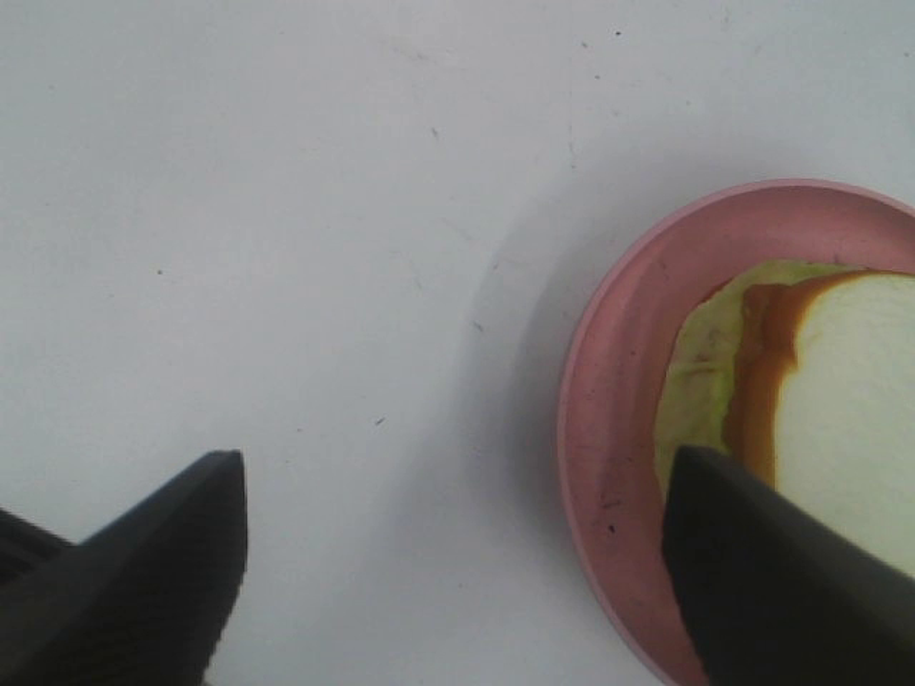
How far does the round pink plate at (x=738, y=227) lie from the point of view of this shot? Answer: Approx. 0.293 m
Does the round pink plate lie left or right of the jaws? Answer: Right
